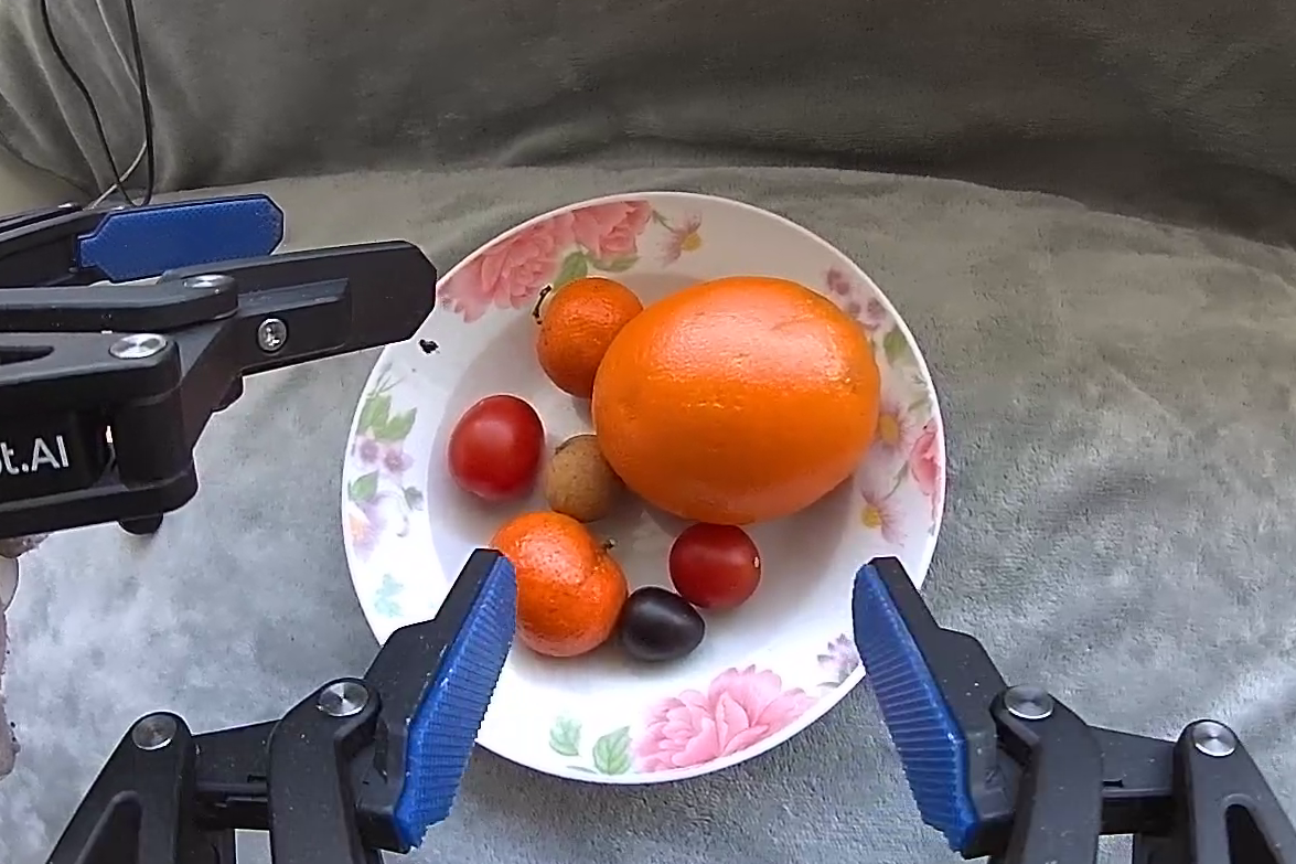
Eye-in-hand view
<question>As the camera sees it, how much left or right, up or down, and forward or back does the floral plate at 775,660 need to travel to get to the large orange at 732,406?
(A) left by 1 centimetre, down by 7 centimetres and back by 1 centimetre
(B) left by 1 centimetre, up by 7 centimetres and back by 1 centimetre</question>
<answer>(B)</answer>
<question>Is the large orange at 732,406 too wide to fit between the fingers when they open to 4 centimetres?
(A) No
(B) Yes</question>
<answer>(B)</answer>
